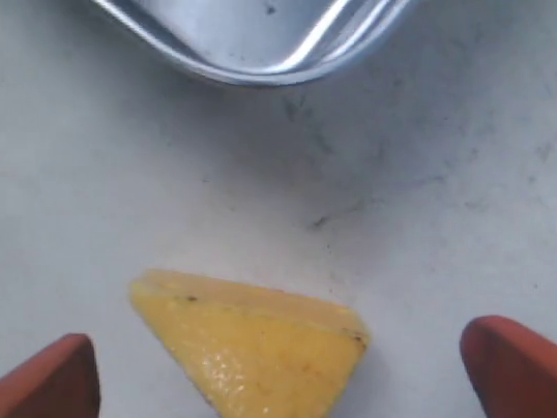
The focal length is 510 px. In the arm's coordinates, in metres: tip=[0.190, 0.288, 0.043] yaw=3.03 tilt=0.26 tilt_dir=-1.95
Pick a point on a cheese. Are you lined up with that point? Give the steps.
Cheese: pixel (270, 356)
Going straight down, the gripper lands at: (289, 354)
Offset right in the picture ≈ -0.005 m
Offset up in the picture ≈ -0.001 m
Picture right, in the arm's axes = (cos(yaw), sin(yaw)) = (cos(3.03), sin(3.03)) = (-0.994, 0.111)
Picture up, in the arm's axes = (-sin(yaw), cos(yaw)) = (-0.111, -0.994)
Move = offset right × picture right + offset up × picture up = -0.005 × (-0.994, 0.111) + (-0.001) × (-0.111, -0.994) = (0.005, 0.000) m
Goal = tip + move = (0.190, 0.288) + (0.005, 0.000) = (0.195, 0.288) m
Distance to move = √(0.005² + 0.000²) = 0.005 m
Lined up (within 0.02 m)? 0.005 < 0.02, so yes
